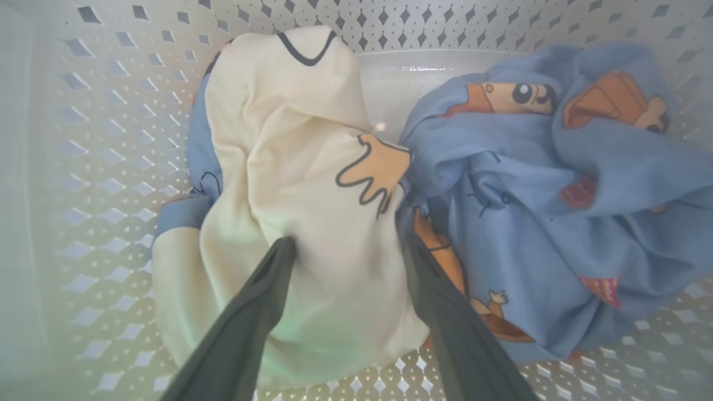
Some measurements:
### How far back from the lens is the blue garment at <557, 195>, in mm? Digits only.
107

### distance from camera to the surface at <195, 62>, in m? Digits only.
0.161

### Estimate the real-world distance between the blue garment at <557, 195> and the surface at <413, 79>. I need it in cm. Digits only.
12.6

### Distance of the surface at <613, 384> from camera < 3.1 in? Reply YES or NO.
NO

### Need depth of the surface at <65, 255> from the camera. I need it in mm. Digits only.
111

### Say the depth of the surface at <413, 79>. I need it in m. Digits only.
0.195

